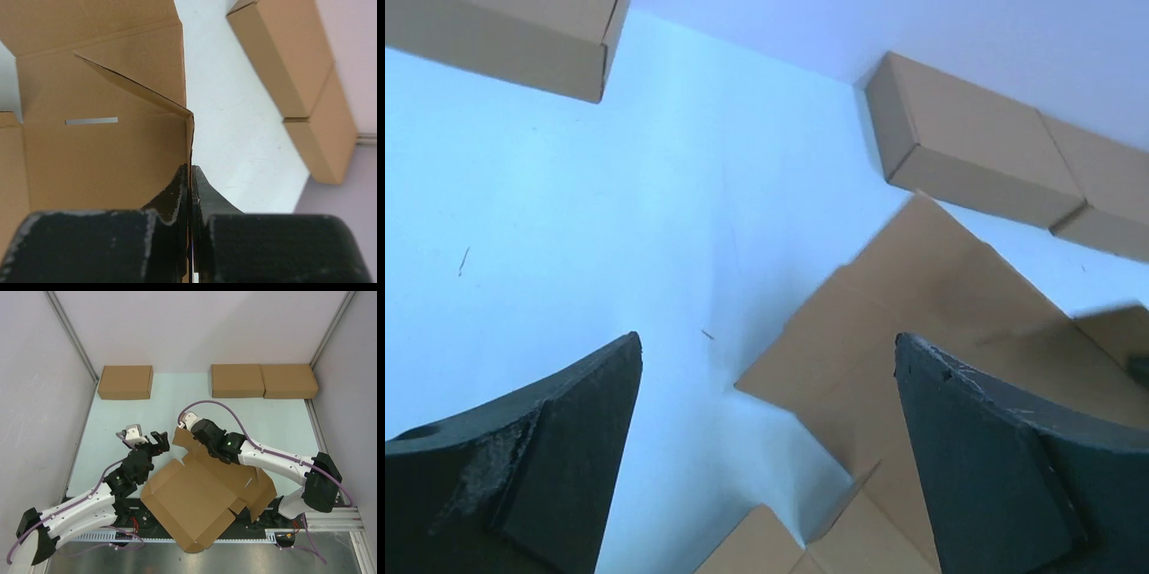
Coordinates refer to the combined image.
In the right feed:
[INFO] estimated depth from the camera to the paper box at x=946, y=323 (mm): 291
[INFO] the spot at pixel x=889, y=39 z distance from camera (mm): 592
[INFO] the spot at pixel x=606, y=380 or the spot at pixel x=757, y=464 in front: spot at pixel x=606, y=380
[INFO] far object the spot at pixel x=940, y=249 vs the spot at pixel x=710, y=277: spot at pixel x=710, y=277
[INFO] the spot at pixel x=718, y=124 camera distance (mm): 497
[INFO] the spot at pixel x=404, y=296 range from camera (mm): 298
